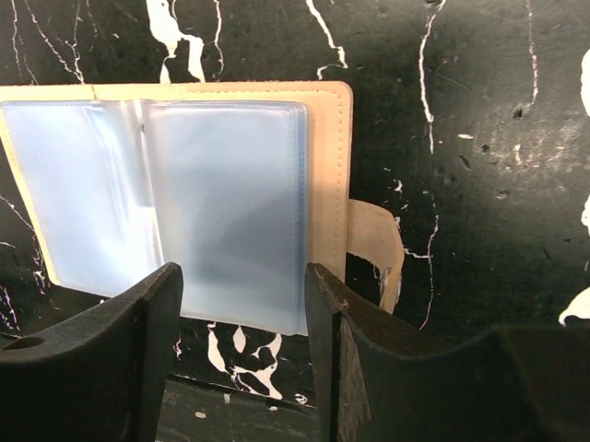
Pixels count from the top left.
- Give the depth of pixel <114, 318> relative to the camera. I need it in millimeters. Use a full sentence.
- The range from the camera to pixel <114, 318> is 86 mm.
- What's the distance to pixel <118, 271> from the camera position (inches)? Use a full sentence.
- From the viewpoint of this photo, pixel <118, 271> is 7.4 in away.
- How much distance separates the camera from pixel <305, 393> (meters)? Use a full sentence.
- Pixel <305, 393> appears at a camera distance of 0.194 m.
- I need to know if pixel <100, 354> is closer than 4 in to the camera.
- yes
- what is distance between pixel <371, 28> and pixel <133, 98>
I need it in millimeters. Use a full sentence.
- The actual distance between pixel <371, 28> and pixel <133, 98> is close to 92 mm.
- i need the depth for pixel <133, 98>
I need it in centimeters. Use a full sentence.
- The z-distance from the camera to pixel <133, 98> is 15.2 cm.
